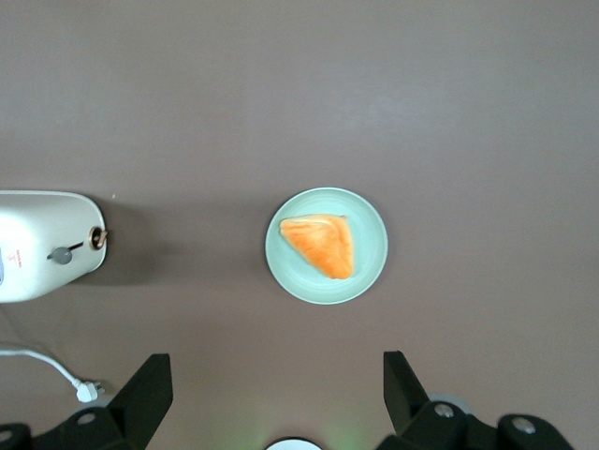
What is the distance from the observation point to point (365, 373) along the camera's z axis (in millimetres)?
667

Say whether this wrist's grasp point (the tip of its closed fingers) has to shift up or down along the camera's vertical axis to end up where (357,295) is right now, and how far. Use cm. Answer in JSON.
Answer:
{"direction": "down", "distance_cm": 6.6}

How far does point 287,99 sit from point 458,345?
52.5 cm

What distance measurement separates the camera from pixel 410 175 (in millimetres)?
593

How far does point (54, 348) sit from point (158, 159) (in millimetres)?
411

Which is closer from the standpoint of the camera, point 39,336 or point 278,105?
point 278,105

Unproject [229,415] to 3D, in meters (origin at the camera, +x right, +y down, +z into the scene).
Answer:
(-0.142, 0.365, 0.689)

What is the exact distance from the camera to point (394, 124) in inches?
22.72

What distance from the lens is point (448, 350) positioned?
0.656 metres

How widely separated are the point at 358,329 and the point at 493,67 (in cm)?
48.6

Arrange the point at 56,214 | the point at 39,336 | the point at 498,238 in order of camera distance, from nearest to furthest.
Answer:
the point at 56,214
the point at 498,238
the point at 39,336

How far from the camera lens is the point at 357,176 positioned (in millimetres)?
594

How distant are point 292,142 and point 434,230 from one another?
280 mm

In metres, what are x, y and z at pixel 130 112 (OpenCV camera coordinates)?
(-0.279, -0.183, 0.578)

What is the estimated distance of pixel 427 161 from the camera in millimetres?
588

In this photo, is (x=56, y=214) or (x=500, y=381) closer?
(x=56, y=214)

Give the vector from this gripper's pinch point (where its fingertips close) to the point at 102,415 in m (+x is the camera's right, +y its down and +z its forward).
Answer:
(-0.044, -0.002, -0.059)

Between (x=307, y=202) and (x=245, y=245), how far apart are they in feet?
0.425

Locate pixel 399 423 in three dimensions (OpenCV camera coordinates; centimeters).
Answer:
(3.2, 6.5, 11.9)

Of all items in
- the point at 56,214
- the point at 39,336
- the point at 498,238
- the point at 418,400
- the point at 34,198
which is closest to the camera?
the point at 418,400

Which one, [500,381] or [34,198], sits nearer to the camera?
[34,198]

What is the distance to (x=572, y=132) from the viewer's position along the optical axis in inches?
22.67

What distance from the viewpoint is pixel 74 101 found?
57.6 cm

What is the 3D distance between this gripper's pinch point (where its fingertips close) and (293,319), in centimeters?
50.5

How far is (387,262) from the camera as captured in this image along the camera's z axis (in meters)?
0.623

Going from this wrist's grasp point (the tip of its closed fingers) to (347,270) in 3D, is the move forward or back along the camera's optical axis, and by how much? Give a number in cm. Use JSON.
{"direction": "forward", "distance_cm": 44.3}

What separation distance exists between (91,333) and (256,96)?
0.520m
